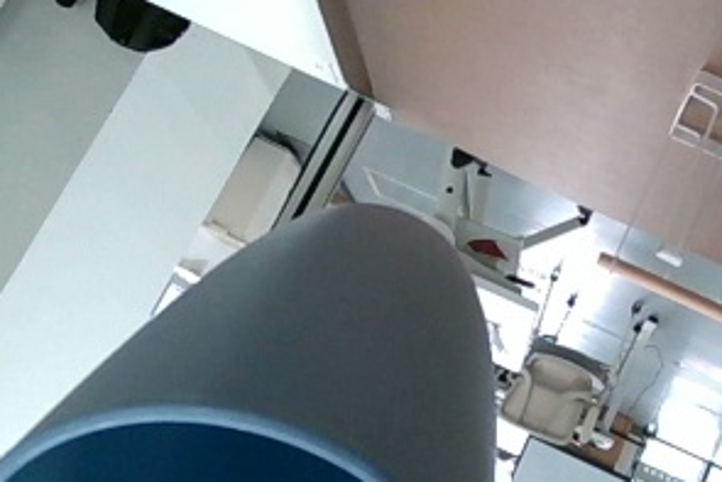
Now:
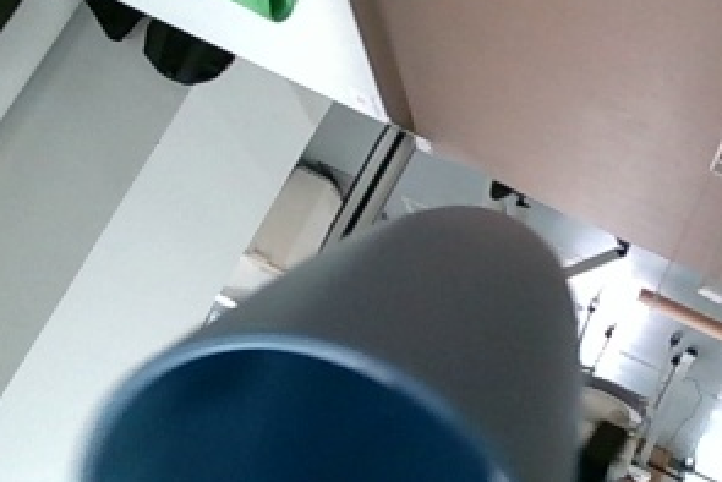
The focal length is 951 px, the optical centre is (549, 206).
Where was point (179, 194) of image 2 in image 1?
[135, 164]
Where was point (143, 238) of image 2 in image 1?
[98, 209]
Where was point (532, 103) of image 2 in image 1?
[491, 69]
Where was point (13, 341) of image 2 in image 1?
out of view
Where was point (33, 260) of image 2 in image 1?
out of view
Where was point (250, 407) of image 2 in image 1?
moved
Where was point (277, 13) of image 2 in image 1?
out of view
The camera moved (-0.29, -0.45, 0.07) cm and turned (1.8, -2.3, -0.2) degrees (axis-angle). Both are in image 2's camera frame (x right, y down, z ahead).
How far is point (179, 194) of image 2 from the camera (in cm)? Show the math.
Match in image 1: (135, 164)
Lens distortion: small
With the camera's turn undone = (135, 164) rotated by (-1.8, 2.3, 0.2) degrees = (180, 193)
Disparity in x = 180 − 179 = 1 px, too small to triangulate
Depth ≈ 284.7 cm
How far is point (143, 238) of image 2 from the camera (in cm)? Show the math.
Match in image 1: (98, 209)
Lens distortion: small
With the camera's turn undone = (98, 209) rotated by (-1.8, 2.3, 0.2) degrees = (144, 237)
Disparity in x = 144 − 143 = 1 px, too small to triangulate
Depth ≈ 276.4 cm
